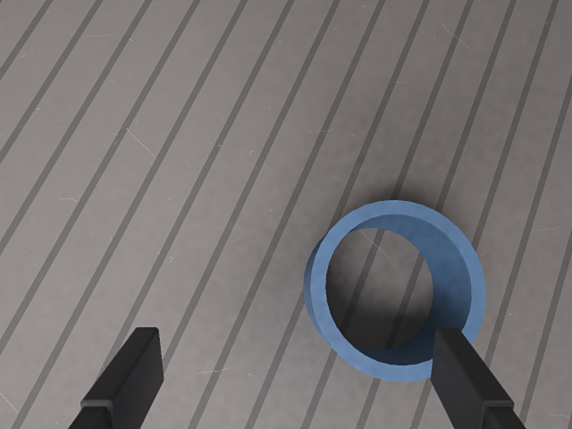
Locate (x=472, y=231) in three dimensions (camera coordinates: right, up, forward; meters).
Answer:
(0.124, -0.011, 0.248)

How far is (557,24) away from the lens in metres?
0.280

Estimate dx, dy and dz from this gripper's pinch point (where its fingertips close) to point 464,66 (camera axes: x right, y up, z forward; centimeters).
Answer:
(12.5, 15.6, 13.8)

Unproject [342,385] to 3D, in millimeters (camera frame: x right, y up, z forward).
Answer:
(34, -103, 227)

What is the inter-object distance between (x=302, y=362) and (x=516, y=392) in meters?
0.133

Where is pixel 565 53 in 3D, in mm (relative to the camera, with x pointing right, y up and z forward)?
(208, 120, 275)

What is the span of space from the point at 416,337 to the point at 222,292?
0.399ft

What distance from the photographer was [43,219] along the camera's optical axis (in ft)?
0.789

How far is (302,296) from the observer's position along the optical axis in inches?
9.31

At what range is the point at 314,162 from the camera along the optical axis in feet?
0.831

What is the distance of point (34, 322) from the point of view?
22.9 cm

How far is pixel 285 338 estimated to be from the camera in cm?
23.2

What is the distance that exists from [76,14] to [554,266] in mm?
367

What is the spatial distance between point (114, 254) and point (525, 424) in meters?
0.272

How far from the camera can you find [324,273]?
0.630ft

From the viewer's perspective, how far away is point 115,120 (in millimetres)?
254

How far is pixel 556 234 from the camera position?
0.249 meters

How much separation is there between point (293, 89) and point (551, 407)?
0.262m
